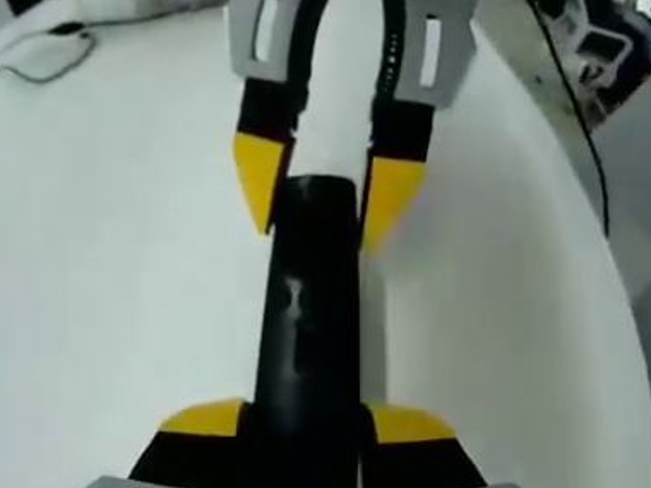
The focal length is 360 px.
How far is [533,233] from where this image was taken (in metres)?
0.22

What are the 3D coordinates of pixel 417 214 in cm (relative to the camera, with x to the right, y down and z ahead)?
(5.9, -1.8, 22.8)

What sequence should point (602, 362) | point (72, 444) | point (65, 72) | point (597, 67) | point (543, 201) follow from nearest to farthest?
point (72, 444)
point (602, 362)
point (543, 201)
point (65, 72)
point (597, 67)

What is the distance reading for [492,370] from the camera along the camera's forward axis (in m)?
0.17

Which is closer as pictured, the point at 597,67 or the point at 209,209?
the point at 209,209

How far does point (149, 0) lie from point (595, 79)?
251.1cm

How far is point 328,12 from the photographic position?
43.9 centimetres

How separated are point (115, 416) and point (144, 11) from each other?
572 mm

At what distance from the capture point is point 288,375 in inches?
4.60

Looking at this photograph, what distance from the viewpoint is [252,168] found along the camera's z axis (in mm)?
140

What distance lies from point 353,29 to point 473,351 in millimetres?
401

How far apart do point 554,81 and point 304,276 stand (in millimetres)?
2612

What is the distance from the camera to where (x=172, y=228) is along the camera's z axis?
0.21 meters

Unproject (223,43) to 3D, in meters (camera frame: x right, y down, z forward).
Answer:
(-0.119, -0.236, 0.369)

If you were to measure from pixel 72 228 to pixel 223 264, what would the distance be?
0.389 feet

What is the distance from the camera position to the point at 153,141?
0.26 m

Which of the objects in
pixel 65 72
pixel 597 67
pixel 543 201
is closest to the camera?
pixel 543 201

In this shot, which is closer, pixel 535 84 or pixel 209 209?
pixel 209 209

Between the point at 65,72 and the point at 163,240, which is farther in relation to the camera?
the point at 65,72

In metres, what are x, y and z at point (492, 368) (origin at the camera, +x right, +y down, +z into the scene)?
(0.089, 0.067, 0.170)

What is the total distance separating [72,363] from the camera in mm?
155

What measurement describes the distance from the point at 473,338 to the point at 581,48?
7.709ft

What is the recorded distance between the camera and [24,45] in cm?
43.7
